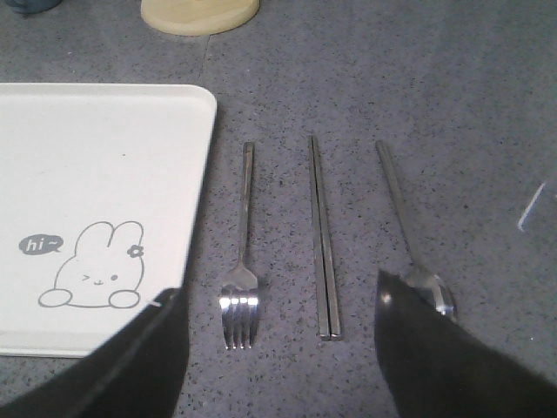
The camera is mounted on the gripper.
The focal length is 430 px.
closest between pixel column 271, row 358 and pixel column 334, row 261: pixel column 271, row 358
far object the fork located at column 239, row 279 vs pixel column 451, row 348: fork located at column 239, row 279
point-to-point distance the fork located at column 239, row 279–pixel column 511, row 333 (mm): 174
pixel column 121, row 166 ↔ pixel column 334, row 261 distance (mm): 199
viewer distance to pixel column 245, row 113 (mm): 412
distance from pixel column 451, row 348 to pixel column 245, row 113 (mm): 356
